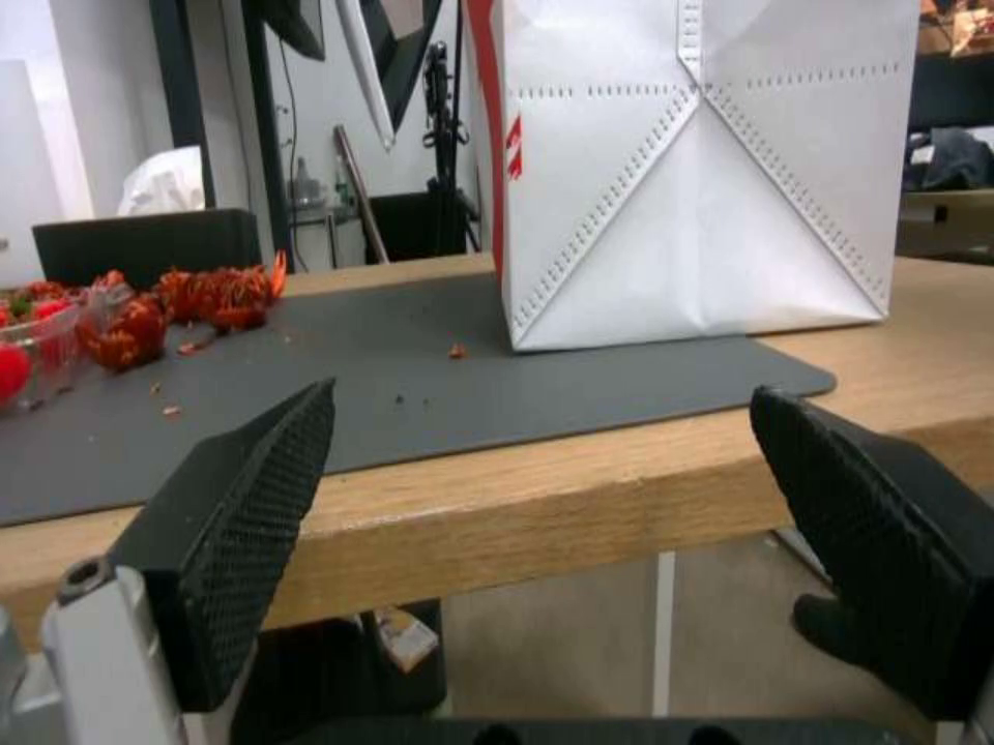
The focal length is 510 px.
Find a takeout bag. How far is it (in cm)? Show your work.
Location: (694, 154)
Endpoints: (501, 175), (901, 175)
Apparent size = 901 − 501 = 400 px
Physical size ≈ 19.8 cm
Distance from the camera = focal length × physical size ÷ apparent size = 510 × 19.8 ÷ 400 = 25.2 cm
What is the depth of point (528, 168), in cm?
24.6
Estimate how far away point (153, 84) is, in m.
0.86
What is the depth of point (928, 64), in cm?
111.1
